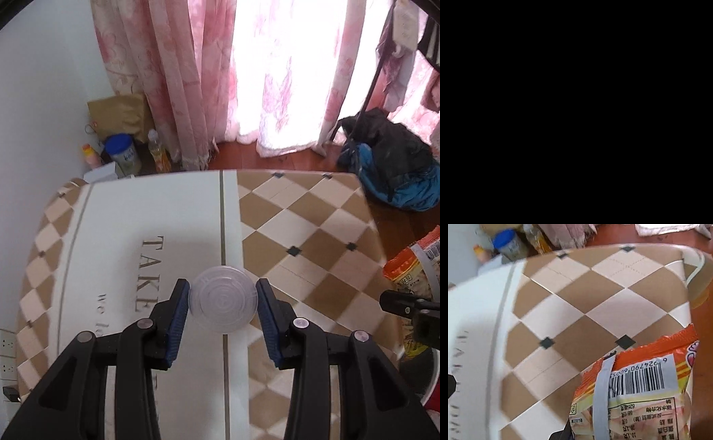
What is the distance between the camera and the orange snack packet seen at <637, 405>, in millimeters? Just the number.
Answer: 62
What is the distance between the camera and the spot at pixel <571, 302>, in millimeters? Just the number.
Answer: 199
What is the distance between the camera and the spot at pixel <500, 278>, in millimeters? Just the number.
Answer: 261
